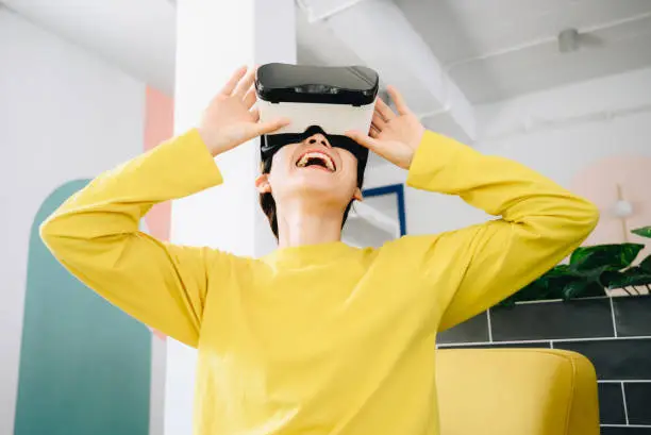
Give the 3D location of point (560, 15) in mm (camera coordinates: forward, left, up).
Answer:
(3053, -1274, 1098)

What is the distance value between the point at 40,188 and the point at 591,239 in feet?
10.8

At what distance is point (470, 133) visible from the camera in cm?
412

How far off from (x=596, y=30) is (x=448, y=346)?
2.16 metres

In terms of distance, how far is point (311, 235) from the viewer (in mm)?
1040

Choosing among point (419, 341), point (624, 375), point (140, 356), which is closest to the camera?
point (419, 341)

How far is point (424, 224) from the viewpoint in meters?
4.31

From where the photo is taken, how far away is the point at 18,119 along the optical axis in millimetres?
2689

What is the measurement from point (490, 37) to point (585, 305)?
1.93m

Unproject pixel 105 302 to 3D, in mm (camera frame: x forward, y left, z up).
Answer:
(2938, 1148, -445)

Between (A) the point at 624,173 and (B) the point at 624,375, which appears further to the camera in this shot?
(A) the point at 624,173

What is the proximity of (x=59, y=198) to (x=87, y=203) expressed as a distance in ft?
7.09

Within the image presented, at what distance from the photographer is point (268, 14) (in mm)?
1897

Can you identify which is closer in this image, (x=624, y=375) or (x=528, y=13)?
(x=624, y=375)

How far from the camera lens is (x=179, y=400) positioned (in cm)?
170

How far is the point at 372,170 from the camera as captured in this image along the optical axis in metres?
4.67

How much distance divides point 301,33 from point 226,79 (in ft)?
3.78

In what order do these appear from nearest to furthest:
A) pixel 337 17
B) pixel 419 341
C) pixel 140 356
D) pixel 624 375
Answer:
pixel 419 341 → pixel 624 375 → pixel 337 17 → pixel 140 356

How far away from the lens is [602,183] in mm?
3691

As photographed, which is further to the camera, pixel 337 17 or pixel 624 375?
pixel 337 17

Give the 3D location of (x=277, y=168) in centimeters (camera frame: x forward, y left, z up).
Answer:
(105, 9, 9)

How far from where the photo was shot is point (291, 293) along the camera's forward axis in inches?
36.9

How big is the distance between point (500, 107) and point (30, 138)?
10.2 ft
